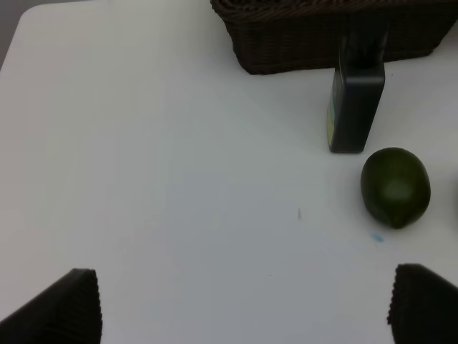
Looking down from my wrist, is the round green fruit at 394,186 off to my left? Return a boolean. false
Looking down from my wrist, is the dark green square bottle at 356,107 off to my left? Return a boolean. false
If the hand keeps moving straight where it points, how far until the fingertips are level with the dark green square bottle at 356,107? 27.8 cm in the pointing direction.
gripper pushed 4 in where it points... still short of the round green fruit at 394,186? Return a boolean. true
